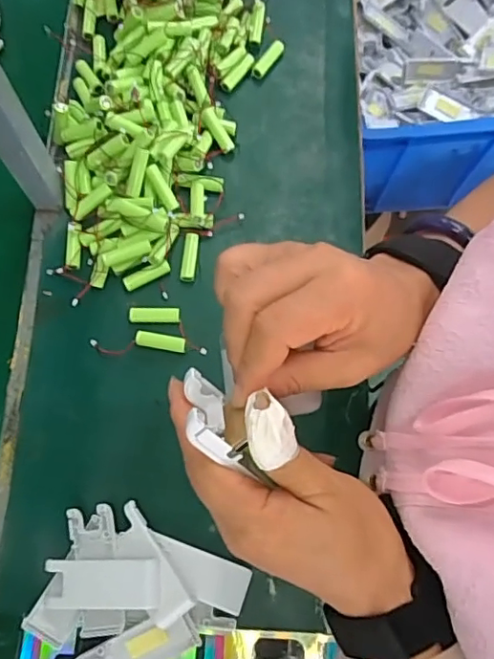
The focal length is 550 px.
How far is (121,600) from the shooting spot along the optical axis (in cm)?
46.4

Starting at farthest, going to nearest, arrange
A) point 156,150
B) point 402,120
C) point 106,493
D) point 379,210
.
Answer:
point 379,210 → point 402,120 → point 156,150 → point 106,493

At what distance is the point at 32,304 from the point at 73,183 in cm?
13.5

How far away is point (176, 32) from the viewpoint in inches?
24.60

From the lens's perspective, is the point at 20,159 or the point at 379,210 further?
the point at 379,210

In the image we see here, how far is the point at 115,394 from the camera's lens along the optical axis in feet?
1.783

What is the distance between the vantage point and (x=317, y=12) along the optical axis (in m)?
0.673

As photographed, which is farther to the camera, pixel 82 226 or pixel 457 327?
pixel 82 226

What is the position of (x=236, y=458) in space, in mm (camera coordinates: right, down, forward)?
(-5, 59, 250)

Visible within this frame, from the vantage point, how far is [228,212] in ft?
1.956

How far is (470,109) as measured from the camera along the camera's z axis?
2.552 ft

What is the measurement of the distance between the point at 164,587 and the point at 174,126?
446 millimetres

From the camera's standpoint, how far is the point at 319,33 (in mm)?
667

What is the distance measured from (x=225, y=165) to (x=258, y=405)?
1.422ft

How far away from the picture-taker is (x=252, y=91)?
2.110ft

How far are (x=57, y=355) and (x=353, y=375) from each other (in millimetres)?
372

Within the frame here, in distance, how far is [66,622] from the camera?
1.562 feet

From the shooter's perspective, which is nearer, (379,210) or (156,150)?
(156,150)

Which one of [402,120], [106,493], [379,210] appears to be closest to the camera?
[106,493]

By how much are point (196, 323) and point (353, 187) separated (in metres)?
0.225

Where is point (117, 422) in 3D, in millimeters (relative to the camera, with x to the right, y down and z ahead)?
(-127, 90, 536)

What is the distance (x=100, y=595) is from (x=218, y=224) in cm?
37.0

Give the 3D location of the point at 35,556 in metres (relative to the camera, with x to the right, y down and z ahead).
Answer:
(-0.188, 0.201, 0.489)
